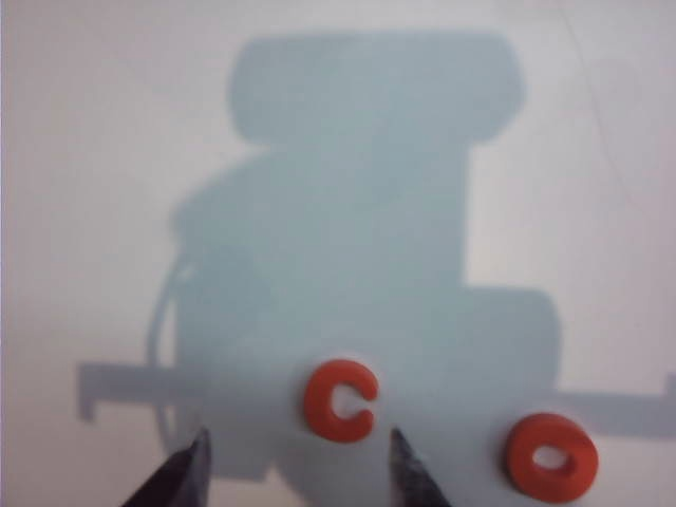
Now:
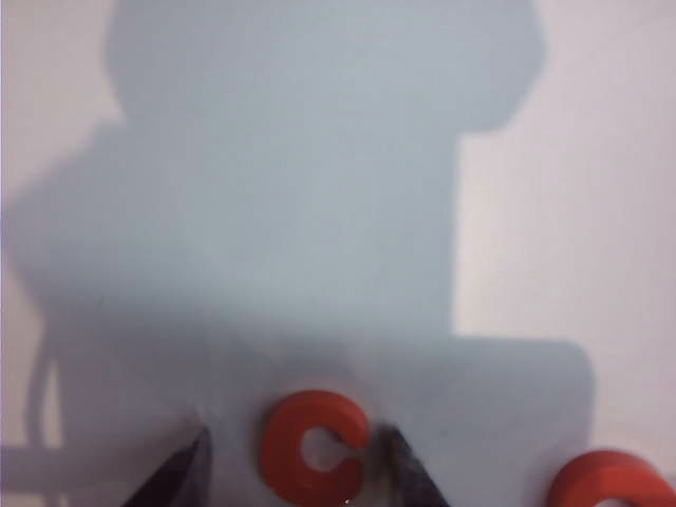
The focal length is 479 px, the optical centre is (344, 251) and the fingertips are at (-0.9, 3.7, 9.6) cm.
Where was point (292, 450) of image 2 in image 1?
[325, 399]
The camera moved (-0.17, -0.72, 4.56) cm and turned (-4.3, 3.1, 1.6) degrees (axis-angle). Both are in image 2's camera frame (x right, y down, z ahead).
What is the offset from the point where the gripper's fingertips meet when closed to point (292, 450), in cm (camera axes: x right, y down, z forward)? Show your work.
Same point in image 1: (325, 399)
Lens distortion: small
With the camera's turn undone = (325, 399) rotated by (4.3, -3.1, -1.6) degrees = (303, 362)
Parallax in y = 362 - 450 = -88 px
Pixels from centre = 362 - 251 = 111 px
Depth = (focal length * move down - pixels from centre * move ahead) / parallax = (479 * (-0.72) - 111 * 4.56) / (-88) = (-344.88 - 506.16) / (-88) = -851.04 / (-88) = 9.7 cm
Right of the camera = (x - centre x) * depth / focal length = (292 - 344) * 9.7 / 479 = -1.1 cm
Down from the camera = (y - centre y) * depth / focal length = (450 - 251) * 9.7 / 479 = 4.0 cm
From the fingertips = (right, down, depth) - fingertips = (-1.1, 4.0, 9.7) - (-0.9, 3.7, 9.6) = (-0.2, 0.3, 0.1) cm
Between the fingers? yes
